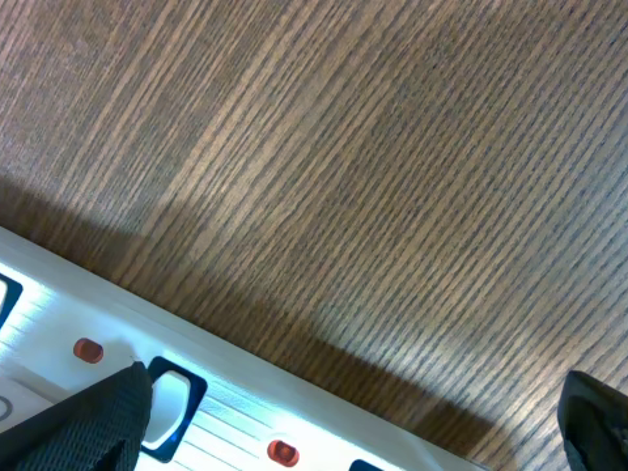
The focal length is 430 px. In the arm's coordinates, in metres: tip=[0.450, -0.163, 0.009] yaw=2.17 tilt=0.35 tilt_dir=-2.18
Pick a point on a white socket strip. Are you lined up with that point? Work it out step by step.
White socket strip: at (59, 331)
Going straight down, the gripper lands at: (365, 355)
Offset right in the picture ≈ -0.075 m
Offset up in the picture ≈ 0.010 m
Picture right, in the arm's axes = (cos(yaw), sin(yaw)) = (cos(2.17), sin(2.17)) = (-0.564, 0.826)
Picture up, in the arm's axes = (-sin(yaw), cos(yaw)) = (-0.826, -0.564)
Move = offset right × picture right + offset up × picture up = -0.075 × (-0.564, 0.826) + 0.010 × (-0.826, -0.564) = (0.034, -0.068) m
New position = tip + move = (0.450, -0.163) + (0.034, -0.068) = (0.484, -0.231) m
Distance to move = √(0.034² + (-0.068)²) = 0.076 m
Lined up (within 0.02 m)? 0.076 ≥ 0.02, so no
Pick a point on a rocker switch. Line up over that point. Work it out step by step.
Rocker switch: at (175, 401)
Going straight down, the gripper lands at: (365, 355)
Offset right in the picture ≈ -0.043 m
Offset up in the picture ≈ -0.005 m
Picture right, in the arm's axes = (cos(yaw), sin(yaw)) = (cos(2.17), sin(2.17)) = (-0.564, 0.826)
Picture up, in the arm's axes = (-sin(yaw), cos(yaw)) = (-0.826, -0.564)
Move = offset right × picture right + offset up × picture up = -0.043 × (-0.564, 0.826) + (-0.005) × (-0.826, -0.564) = (0.028, -0.033) m
New position = tip + move = (0.450, -0.163) + (0.028, -0.033) = (0.478, -0.196) m
Distance to move = √(0.028² + (-0.033)²) = 0.043 m
Lined up already (within 0.02 m)? 0.043 ≥ 0.02, so no
